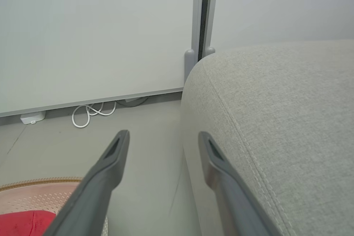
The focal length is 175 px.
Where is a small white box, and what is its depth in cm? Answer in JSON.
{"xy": [32, 117], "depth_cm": 76.6}
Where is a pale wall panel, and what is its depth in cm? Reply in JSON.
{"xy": [64, 50], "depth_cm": 59.2}
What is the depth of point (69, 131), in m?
0.728
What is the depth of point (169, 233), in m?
0.443
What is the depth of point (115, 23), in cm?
56.0
